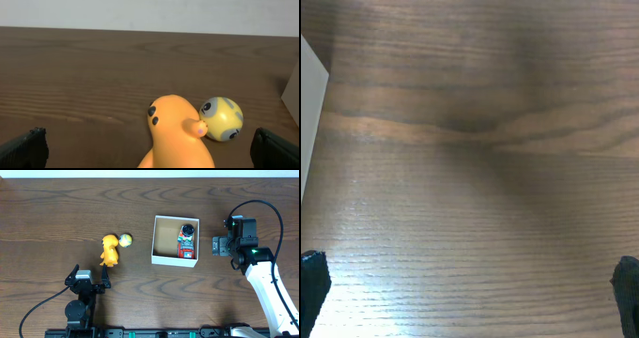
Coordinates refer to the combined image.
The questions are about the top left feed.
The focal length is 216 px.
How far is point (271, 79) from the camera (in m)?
0.426
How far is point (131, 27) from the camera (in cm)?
61.8
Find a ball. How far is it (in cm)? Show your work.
Location: (222, 118)
Edges: (214, 96), (229, 140)
Apparent span = sqrt((229 - 214)^2 + (140 - 96)^2) = 46 px
True span: about 5.7 cm
Distance = focal length * true span / apparent span = 216 * 5.7 / 46 = 26.8 cm
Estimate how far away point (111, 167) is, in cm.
26.1
